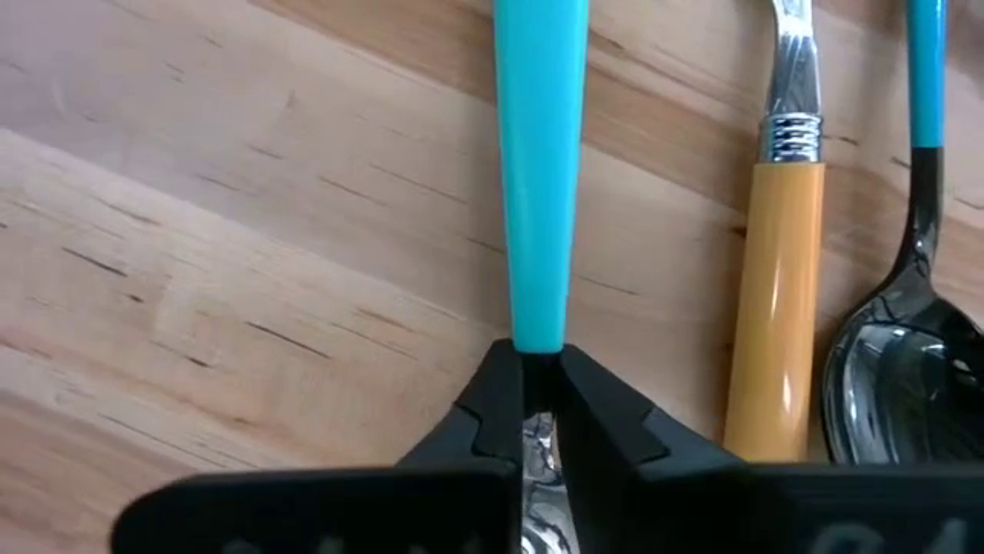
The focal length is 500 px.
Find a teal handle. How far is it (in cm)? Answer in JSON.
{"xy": [537, 330], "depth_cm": 9.5}
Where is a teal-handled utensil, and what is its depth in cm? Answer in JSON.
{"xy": [538, 154], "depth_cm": 8.3}
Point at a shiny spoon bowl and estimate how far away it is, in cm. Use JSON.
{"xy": [900, 377], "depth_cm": 9.9}
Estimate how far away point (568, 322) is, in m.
0.106
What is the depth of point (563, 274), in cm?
9.2
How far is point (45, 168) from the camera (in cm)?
10.2
